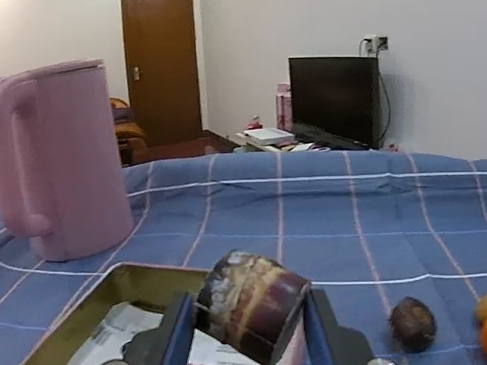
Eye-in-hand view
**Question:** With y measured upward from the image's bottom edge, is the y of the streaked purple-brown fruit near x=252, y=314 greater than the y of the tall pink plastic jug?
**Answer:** No.

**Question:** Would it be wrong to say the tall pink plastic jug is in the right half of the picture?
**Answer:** Yes.

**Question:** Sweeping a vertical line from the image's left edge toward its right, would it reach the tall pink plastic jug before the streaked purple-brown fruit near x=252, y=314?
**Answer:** Yes.

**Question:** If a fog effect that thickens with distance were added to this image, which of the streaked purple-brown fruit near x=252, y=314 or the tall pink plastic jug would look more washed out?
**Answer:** The tall pink plastic jug.

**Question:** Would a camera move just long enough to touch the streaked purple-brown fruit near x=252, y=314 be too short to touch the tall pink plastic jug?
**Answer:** Yes.

